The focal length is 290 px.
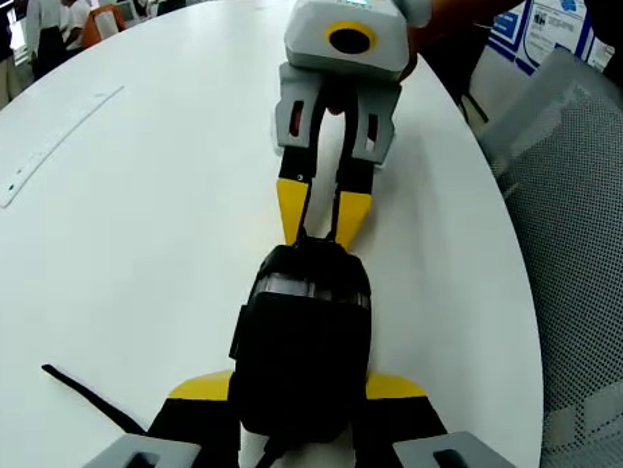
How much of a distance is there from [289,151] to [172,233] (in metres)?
0.110

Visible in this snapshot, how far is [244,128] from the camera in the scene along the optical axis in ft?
0.960

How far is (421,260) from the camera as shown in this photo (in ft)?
0.674

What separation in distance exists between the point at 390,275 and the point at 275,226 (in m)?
0.093

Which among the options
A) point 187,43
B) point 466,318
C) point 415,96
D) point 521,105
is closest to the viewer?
point 466,318

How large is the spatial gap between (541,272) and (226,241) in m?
0.310

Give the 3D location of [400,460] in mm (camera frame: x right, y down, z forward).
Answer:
(21, 54, 49)

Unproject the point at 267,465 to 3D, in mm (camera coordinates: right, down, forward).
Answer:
(-24, 127, 116)

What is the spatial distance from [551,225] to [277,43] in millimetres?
590

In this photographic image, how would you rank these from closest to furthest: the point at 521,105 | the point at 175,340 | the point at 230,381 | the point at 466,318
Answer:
the point at 230,381 → the point at 175,340 → the point at 466,318 → the point at 521,105

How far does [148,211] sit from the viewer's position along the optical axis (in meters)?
0.216

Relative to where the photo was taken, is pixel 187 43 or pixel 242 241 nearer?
pixel 242 241

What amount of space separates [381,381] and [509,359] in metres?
0.142

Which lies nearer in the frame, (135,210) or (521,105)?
(135,210)

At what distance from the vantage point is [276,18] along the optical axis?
0.714 m

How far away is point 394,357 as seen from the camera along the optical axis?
0.529 feet

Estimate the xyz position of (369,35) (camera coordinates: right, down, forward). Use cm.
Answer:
(3.0, -10.3, 12.0)

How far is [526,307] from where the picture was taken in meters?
0.182

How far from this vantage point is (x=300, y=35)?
0.125 meters

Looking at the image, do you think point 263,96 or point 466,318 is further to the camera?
point 263,96

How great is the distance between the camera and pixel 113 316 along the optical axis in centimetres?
15.9

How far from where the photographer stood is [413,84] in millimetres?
419

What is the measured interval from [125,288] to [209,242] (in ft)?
0.242
